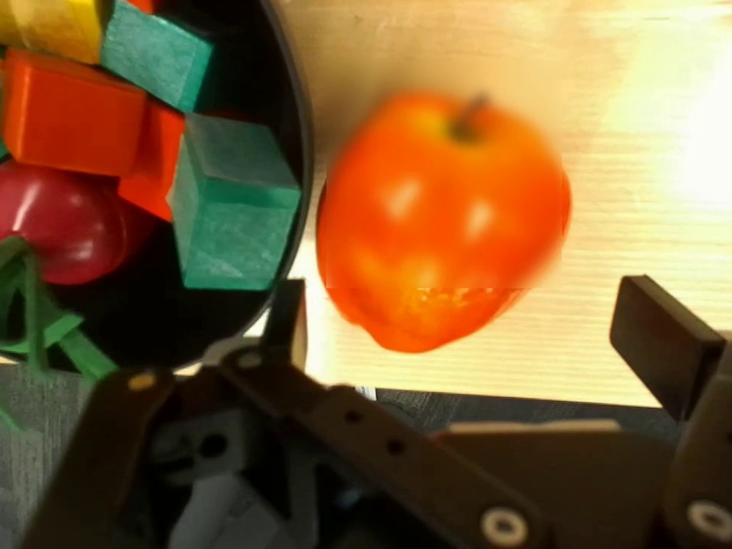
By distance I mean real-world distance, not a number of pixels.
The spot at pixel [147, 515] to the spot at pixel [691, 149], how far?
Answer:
24.0 cm
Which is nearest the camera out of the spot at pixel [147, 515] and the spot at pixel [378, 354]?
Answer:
the spot at pixel [147, 515]
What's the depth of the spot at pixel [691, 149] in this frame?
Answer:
23.1 cm
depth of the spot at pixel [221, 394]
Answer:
11.1 cm
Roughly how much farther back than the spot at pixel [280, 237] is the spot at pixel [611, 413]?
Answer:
119.3 cm
